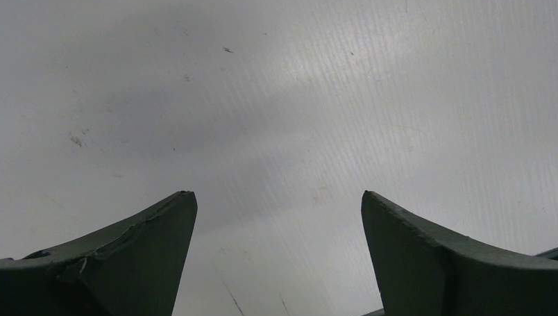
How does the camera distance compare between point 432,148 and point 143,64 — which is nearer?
point 143,64

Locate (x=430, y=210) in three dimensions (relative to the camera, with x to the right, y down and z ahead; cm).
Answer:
(13.1, 4.6, 25.8)

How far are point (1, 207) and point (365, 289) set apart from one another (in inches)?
12.71

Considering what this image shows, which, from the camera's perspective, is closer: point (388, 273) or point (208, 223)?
point (388, 273)

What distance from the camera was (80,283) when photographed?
0.065m

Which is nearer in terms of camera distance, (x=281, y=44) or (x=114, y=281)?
(x=114, y=281)

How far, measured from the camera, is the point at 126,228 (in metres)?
0.094

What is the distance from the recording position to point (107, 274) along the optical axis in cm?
7.5

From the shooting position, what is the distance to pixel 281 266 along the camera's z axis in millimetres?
271

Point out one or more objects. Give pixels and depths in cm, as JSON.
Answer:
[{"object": "table", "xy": [294, 96], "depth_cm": 22.4}]

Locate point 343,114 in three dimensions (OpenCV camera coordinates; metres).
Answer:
(0.049, -0.033, 0.229)

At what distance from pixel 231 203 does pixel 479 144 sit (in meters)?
0.207

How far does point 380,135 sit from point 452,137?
0.059 meters

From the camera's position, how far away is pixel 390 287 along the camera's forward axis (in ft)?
0.359

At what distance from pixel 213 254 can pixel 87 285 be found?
206 millimetres

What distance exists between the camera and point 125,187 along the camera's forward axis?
0.796 feet

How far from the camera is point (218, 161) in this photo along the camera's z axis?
0.781 feet

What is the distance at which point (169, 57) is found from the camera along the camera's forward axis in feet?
0.698
